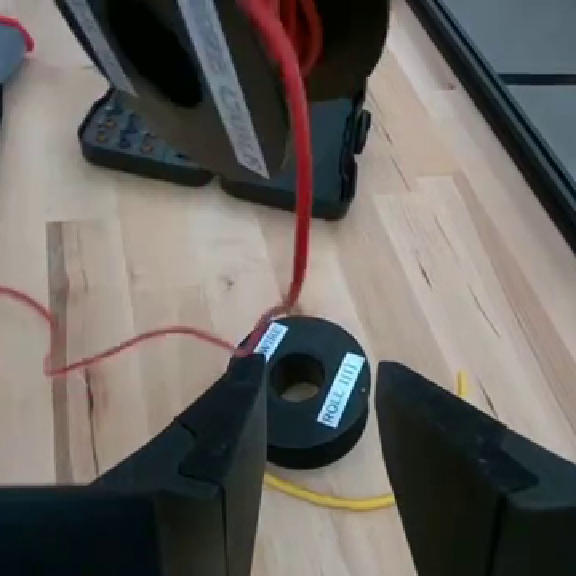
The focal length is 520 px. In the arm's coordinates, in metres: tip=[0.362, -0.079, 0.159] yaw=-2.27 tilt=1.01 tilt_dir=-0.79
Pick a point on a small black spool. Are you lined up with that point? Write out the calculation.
Small black spool: pixel (317, 365)
Going straight down, the gripper lands at: (250, 540)
Offset right in the image ~ 0.025 m
Offset up in the image ~ 0.070 m
Image right, in the arm's axes = (cos(yaw), sin(yaw)) = (cos(-2.27), sin(-2.27)) = (-0.644, -0.765)
Image up, in the arm's axes = (-sin(yaw), cos(yaw)) = (0.765, -0.644)
Move = offset right * image right + offset up * image up = 0.025 * (-0.644, -0.765) + 0.070 * (0.765, -0.644) = (0.037, -0.064) m
New position = tip + move = (0.362, -0.079) + (0.037, -0.064) = (0.399, -0.143) m
Length of the move = sqrt(0.037**2 + (-0.064)**2) = 0.074 m
Lined up (within 0.02 m)? 0.074 >= 0.02, so no
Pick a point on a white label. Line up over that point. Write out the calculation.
White label: pixel (349, 368)
Going straight down, the gripper lands at: (250, 540)
Offset right in the image ~ 0.039 m
Offset up in the image ~ 0.067 m
Image right, in the arm's axes = (cos(yaw), sin(yaw)) = (cos(-2.27), sin(-2.27)) = (-0.644, -0.765)
Image up, in the arm's axes = (-sin(yaw), cos(yaw)) = (0.765, -0.644)
Move = offset right * image right + offset up * image up = 0.039 * (-0.644, -0.765) + 0.067 * (0.765, -0.644) = (0.026, -0.073) m
New position = tip + move = (0.362, -0.079) + (0.026, -0.073) = (0.388, -0.152) m
Length of the move = sqrt(0.026**2 + (-0.073)**2) = 0.077 m
Lined up to begin with (within 0.02 m)? 0.077 >= 0.02, so no
